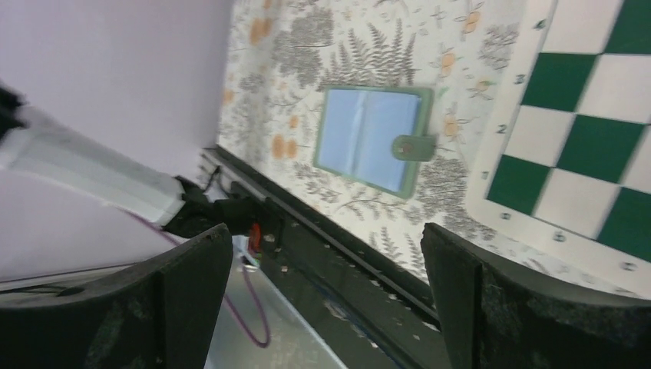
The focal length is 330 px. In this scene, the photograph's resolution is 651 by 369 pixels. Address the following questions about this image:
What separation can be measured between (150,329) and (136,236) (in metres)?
0.812

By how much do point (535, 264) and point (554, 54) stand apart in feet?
0.479

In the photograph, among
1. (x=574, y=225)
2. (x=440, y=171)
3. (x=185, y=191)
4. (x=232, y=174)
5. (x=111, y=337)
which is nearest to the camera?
(x=111, y=337)

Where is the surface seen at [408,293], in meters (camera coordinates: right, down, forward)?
(0.078, 0.103, 0.327)

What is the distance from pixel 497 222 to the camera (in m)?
0.255

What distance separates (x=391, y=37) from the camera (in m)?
0.338

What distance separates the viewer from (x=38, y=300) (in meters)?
0.063

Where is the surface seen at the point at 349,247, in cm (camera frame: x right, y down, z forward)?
(2.5, 7.1, 39.5)

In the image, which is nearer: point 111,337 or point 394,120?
point 111,337

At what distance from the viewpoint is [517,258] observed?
24.5 cm

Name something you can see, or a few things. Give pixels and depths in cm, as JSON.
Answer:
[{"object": "chessboard", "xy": [591, 146], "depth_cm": 20.8}]

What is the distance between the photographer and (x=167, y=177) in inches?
18.19

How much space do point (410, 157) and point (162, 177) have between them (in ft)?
1.120

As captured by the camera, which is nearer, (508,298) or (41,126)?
(508,298)

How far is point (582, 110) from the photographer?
21.2 cm

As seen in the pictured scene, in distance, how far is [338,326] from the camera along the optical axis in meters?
0.400

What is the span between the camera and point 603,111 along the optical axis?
20.4cm

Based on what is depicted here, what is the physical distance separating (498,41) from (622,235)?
159 millimetres
